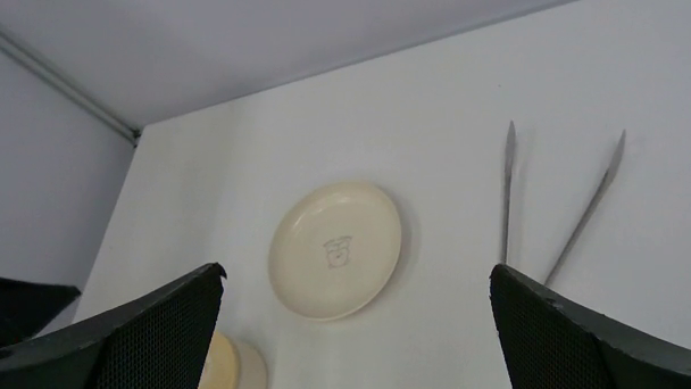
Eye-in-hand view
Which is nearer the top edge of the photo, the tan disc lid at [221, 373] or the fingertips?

the fingertips

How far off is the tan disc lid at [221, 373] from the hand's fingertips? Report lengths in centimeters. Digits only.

42.7

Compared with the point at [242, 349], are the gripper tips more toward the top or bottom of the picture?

top

